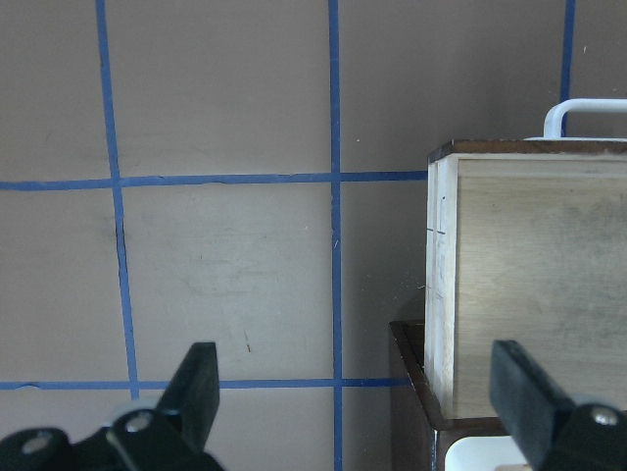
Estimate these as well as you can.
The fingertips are 339 millimetres off the work surface.
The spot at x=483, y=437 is 215 millimetres above the work surface.
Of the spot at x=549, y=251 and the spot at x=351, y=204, the spot at x=351, y=204 is lower.
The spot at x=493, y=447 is 216 millimetres above the work surface.
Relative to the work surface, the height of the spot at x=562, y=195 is 126 millimetres.
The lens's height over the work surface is 491 millimetres.
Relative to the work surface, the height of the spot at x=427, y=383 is 142 millimetres.
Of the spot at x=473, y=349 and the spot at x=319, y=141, the spot at x=473, y=349 is higher.
